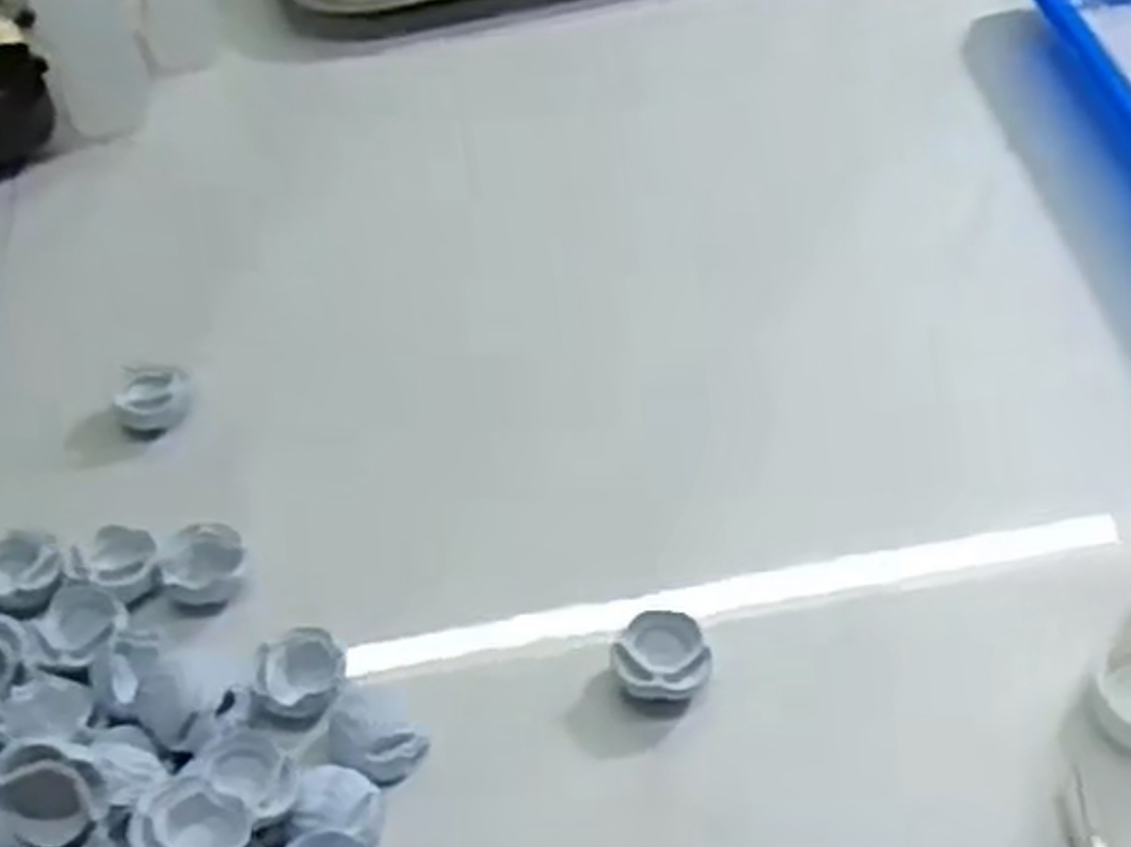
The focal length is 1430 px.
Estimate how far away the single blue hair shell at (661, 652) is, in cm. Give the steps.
Edge pixels: (610, 658), (713, 658)
Real size ≈ 2.5 cm
Size in the image = 713 - 610 = 103 px
Depth = focal length × real size / size in the image = 1430 × 2.5 / 103 = 34.7 cm
